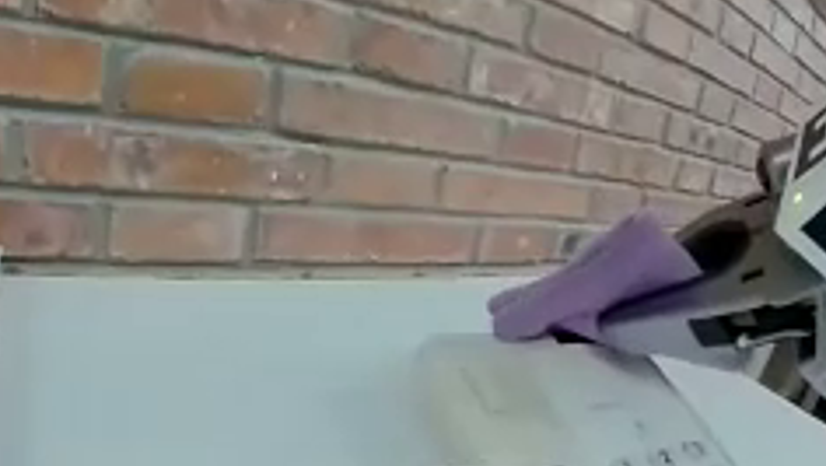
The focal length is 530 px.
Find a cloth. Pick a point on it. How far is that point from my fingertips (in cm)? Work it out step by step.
Where the fingertips would meet: at (479, 460), depth ≈ 11.0 cm
Cloth: at (635, 261), depth ≈ 26.3 cm
Ahead = object depth - fingertip depth = 26.3 - 11.0 = 15.3 cm
Right of the fingertips ≈ 9.1 cm
Down from the fingertips ≈ -3.1 cm
Distance = sqrt(ahead^2 + right^2 + down^2) = sqrt(15.3^2 + 9.1^2 + (-3.1)^2) = 18.1 cm
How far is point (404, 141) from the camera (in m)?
0.492
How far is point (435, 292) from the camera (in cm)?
52.5
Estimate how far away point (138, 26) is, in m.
0.335
